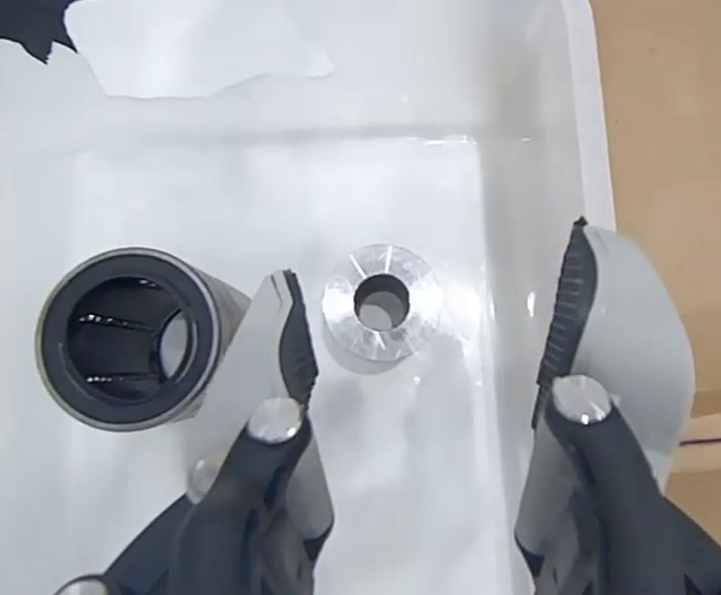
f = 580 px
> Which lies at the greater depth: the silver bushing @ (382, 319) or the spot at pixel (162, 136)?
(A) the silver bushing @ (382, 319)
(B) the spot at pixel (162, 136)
B
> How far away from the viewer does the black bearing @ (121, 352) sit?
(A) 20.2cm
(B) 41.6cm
A
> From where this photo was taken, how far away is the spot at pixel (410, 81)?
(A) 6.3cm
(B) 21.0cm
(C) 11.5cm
B
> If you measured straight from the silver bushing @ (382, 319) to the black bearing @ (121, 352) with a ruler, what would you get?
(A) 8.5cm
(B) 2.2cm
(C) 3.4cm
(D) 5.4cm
A
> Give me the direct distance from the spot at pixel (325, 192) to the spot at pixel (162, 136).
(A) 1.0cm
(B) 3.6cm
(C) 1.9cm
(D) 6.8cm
D
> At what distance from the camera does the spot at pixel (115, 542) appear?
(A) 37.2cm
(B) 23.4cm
B
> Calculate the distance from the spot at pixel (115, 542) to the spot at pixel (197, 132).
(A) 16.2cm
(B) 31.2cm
A
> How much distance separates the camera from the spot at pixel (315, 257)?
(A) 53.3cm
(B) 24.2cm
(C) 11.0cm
B
